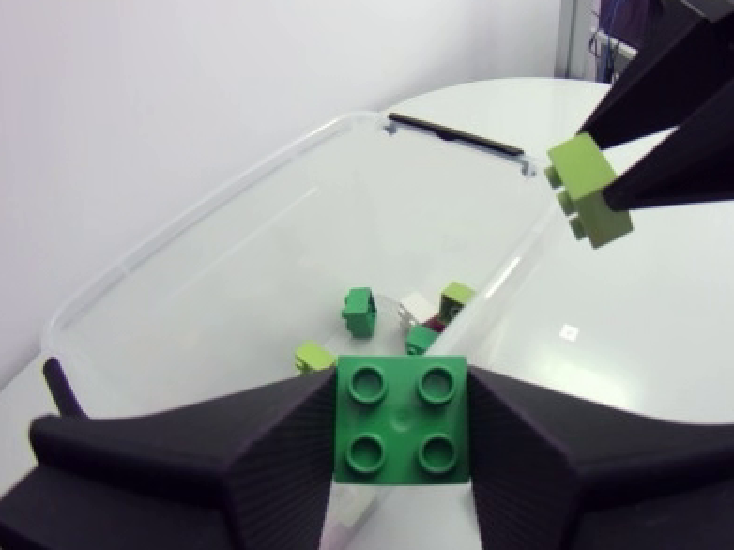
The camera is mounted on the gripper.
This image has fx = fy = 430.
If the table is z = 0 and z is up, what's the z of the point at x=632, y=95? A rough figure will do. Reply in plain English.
It's 26 cm up.

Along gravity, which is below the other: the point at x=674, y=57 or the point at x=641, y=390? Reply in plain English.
The point at x=641, y=390 is lower.

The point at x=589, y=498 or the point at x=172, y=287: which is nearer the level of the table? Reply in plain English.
The point at x=172, y=287 is lower.

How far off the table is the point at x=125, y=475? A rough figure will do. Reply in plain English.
Its height is 27 cm.

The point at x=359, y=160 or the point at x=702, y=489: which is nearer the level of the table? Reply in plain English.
The point at x=359, y=160 is lower.

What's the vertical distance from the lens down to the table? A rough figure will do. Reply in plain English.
The camera is at 31 cm.

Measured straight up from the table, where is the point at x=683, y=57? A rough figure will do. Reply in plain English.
It's 28 cm up.

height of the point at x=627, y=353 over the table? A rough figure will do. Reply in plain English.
It's 0 cm up.

